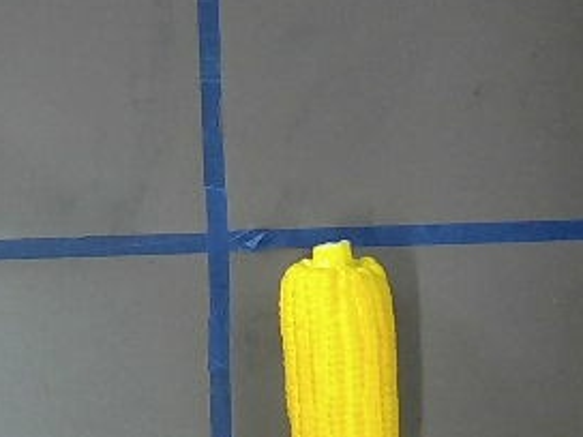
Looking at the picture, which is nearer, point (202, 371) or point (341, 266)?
point (341, 266)

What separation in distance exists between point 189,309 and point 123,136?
87 millimetres

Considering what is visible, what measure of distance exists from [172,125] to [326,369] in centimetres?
13.2

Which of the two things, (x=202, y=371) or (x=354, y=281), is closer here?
(x=354, y=281)

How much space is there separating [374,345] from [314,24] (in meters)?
0.15

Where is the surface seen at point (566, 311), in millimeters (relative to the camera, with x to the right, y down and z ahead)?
(126, 44, 481)

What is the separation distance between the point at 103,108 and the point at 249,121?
67 millimetres

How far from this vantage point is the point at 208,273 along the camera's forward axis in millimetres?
465

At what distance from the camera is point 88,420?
46.4 centimetres

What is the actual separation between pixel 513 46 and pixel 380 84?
61mm

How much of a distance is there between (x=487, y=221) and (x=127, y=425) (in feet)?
0.63

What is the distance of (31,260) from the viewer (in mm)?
457

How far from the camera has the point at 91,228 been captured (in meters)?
0.46

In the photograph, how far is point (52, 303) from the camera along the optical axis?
0.46 m

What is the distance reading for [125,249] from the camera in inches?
18.13

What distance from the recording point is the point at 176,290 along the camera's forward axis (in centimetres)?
46.4

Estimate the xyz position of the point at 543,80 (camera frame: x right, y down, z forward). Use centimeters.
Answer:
(11.2, -6.2, 47.2)

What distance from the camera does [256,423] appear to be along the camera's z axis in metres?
0.47

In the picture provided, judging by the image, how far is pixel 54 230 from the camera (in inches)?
17.99

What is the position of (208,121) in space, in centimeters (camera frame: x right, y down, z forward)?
(-3.8, -4.5, 46.0)
